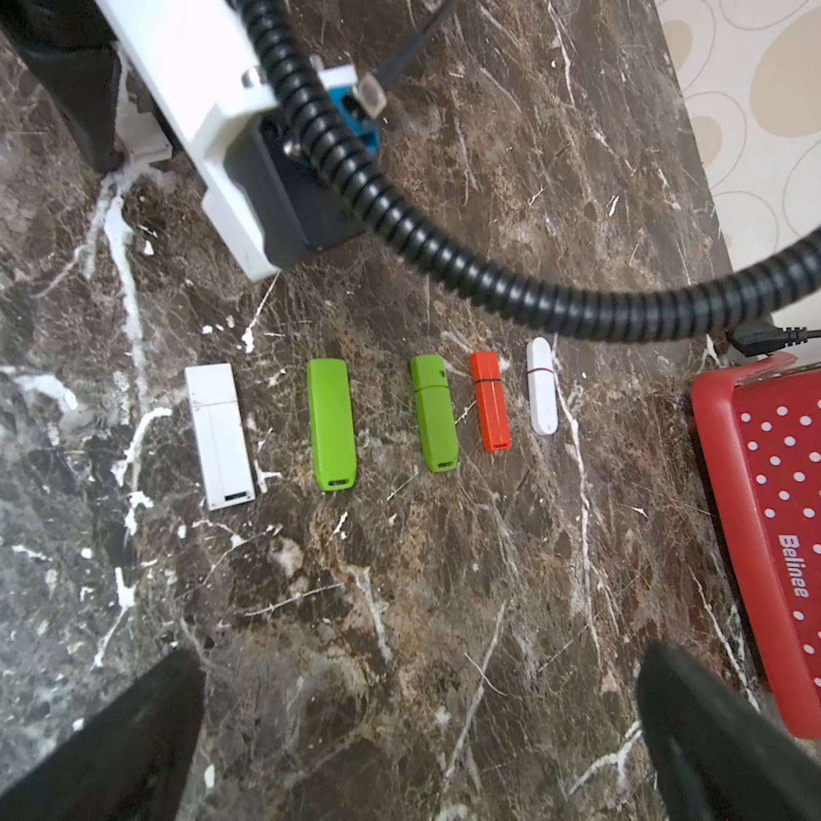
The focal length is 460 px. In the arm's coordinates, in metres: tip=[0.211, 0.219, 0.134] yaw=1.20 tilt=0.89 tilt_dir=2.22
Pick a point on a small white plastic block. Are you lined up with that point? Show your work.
Small white plastic block: pixel (214, 403)
Spot straight below the gripper: (270, 602)
Error right in the image ≈ -0.033 m
Error up in the image ≈ 0.075 m
Image right, in the arm's axes = (cos(yaw), sin(yaw)) = (cos(1.20), sin(1.20)) = (0.362, 0.932)
Image up, in the arm's axes = (-sin(yaw), cos(yaw)) = (-0.932, 0.362)
Move = error right × image right + error up × image up = -0.033 × (0.362, 0.932) + 0.075 × (-0.932, 0.362) = (-0.082, -0.004) m
New position = tip + move = (0.211, 0.219) + (-0.082, -0.004) = (0.129, 0.215) m
Length of the move = √((-0.082)² + (-0.004)²) = 0.082 m
Lined up (within 0.02 m)? 0.082 ≥ 0.02, so no
